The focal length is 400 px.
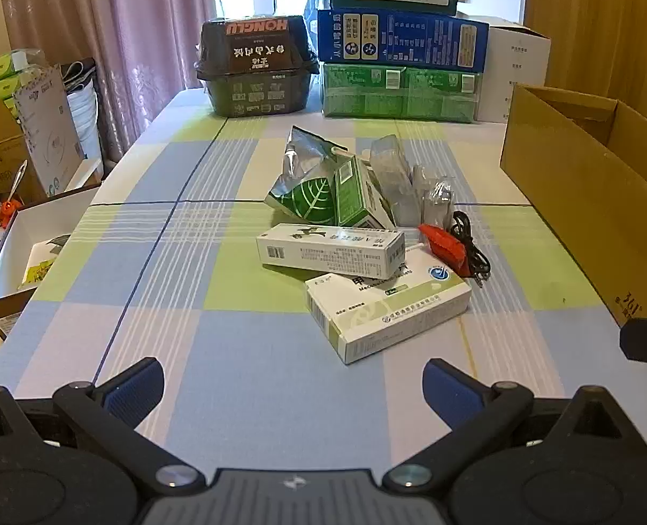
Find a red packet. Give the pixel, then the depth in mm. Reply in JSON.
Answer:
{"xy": [444, 244], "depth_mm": 327}

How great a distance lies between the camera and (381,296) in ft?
1.00

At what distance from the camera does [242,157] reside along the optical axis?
53.4 centimetres

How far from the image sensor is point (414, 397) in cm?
26.7

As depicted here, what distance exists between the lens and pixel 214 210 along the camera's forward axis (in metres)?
0.44

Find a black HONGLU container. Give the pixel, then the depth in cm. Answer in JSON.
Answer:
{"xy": [256, 65], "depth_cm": 57.2}

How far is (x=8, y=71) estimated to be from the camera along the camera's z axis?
912 millimetres

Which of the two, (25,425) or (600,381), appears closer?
(25,425)

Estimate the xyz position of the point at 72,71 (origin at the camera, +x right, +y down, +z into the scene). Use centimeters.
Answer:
(-92.6, -72.8, 116.0)

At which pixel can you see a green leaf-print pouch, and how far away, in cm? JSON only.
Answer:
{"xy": [317, 185], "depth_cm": 40.7}

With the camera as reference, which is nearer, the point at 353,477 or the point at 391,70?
the point at 353,477

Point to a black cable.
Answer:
(471, 244)

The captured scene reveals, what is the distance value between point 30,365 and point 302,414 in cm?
23.6

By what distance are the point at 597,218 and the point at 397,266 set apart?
221 millimetres

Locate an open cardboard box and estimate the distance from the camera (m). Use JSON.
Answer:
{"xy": [590, 190], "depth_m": 0.335}

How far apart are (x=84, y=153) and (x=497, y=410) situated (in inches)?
62.67

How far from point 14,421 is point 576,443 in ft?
0.38

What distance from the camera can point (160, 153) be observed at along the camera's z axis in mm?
549

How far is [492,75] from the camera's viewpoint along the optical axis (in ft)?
1.95

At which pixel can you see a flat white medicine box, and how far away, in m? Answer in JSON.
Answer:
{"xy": [387, 312], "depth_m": 0.293}

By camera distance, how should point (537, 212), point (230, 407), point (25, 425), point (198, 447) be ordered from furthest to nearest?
point (537, 212)
point (230, 407)
point (198, 447)
point (25, 425)

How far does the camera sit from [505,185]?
1.616ft

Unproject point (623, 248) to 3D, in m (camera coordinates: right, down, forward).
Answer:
(0.280, -0.014, 0.296)
